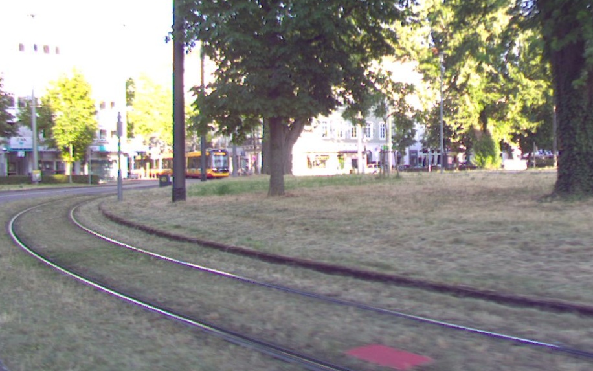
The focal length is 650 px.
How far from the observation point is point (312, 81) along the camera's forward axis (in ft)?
65.2

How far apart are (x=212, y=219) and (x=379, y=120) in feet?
42.4

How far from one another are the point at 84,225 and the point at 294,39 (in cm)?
831

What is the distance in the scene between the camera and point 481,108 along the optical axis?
198 feet

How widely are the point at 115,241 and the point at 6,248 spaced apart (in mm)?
1840

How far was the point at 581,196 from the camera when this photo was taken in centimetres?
1266

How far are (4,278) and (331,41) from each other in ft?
44.8

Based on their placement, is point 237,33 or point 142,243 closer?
point 142,243

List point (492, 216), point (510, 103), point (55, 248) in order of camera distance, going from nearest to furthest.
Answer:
point (492, 216), point (55, 248), point (510, 103)

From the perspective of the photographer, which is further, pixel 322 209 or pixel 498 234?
pixel 322 209

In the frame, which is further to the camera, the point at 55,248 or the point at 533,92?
the point at 533,92

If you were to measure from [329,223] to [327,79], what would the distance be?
30.2 feet

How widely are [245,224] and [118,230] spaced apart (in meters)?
3.99

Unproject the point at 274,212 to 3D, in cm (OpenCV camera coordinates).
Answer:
(-43, 57, 1457)

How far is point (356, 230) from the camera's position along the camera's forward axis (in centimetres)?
1047

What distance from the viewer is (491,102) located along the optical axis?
63.0m

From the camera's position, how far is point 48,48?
75.8 m

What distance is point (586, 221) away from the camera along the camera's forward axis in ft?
31.2

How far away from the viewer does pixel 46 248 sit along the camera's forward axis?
12.4 metres

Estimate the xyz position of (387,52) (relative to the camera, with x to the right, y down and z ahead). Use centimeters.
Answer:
(275, -391, 1915)

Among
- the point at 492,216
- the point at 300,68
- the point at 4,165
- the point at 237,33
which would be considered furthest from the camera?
the point at 4,165

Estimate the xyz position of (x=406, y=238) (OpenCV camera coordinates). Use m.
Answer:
(1.62, 0.76, 9.36)

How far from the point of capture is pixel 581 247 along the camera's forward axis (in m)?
7.35
